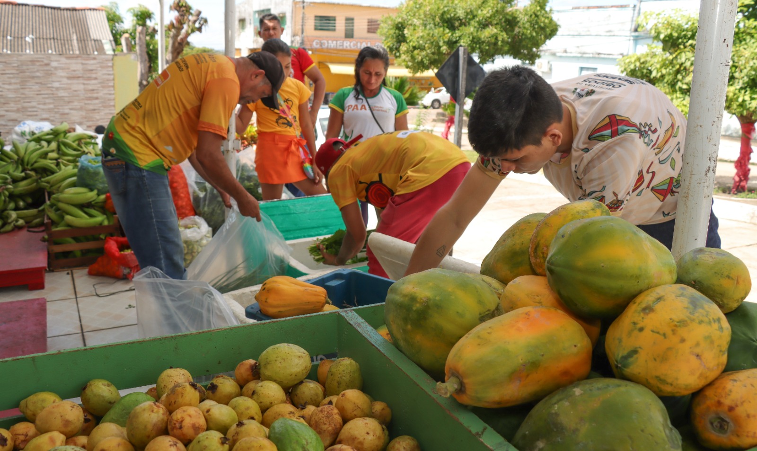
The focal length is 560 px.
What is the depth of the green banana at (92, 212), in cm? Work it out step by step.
Opposite edges: (82, 207), (104, 216)
True size: about 21.5 cm
Apparent size = sqrt((104 - 82)^2 + (216 - 207)^2) = 24 px
Distance = focal length * true size / apparent size = 560 * 21.5 / 24 = 501.7 cm
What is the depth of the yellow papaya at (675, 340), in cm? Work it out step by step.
Opposite edges: (605, 339), (731, 339)
True size: about 21.1 cm
Apparent size = 731 - 605 = 126 px
Distance = focal length * true size / apparent size = 560 * 21.1 / 126 = 93.8 cm
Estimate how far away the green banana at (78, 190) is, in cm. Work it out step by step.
Opposite edges: (62, 192), (91, 191)
True size: about 26.8 cm
Apparent size = sqrt((91 - 62)^2 + (192 - 191)^2) = 29 px
Distance = focal length * true size / apparent size = 560 * 26.8 / 29 = 517.5 cm
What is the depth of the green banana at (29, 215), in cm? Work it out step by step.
Opposite edges: (16, 216), (43, 213)
True size: about 25.5 cm
Apparent size = sqrt((43 - 16)^2 + (216 - 213)^2) = 27 px
Distance = focal length * true size / apparent size = 560 * 25.5 / 27 = 528.9 cm
